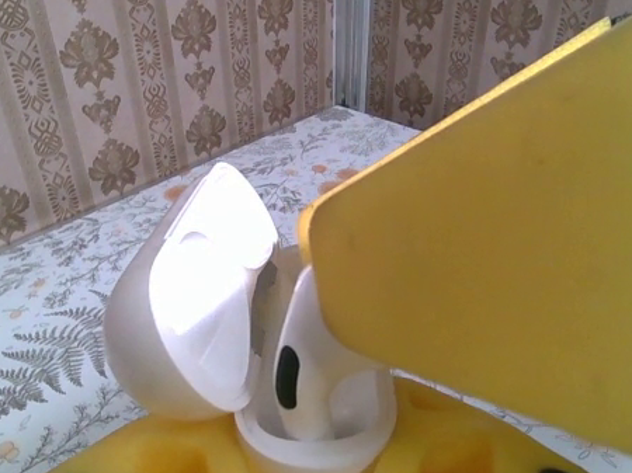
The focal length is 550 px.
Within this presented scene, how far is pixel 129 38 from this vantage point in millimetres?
604

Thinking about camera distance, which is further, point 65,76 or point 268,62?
point 268,62

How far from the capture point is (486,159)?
0.043 m

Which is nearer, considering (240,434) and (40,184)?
(240,434)

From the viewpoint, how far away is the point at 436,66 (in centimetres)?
80.5

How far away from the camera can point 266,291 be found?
92 millimetres

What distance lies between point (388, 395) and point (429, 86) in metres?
0.813

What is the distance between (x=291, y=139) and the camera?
0.766m

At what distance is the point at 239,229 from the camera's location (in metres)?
0.098

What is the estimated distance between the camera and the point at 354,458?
6.5 cm

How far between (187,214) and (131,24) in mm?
600

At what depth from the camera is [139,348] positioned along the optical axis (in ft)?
0.198

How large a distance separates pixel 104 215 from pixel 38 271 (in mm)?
105

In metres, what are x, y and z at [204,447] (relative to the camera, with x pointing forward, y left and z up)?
(0.068, 0.014, -0.026)

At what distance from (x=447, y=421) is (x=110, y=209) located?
0.595m

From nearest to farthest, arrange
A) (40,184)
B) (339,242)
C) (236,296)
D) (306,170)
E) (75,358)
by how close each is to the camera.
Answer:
(339,242) < (236,296) < (75,358) < (40,184) < (306,170)

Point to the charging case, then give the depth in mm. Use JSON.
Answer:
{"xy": [318, 470], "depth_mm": 64}

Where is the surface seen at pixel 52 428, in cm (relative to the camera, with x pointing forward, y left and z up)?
(37.6, 18.2, -13.3)
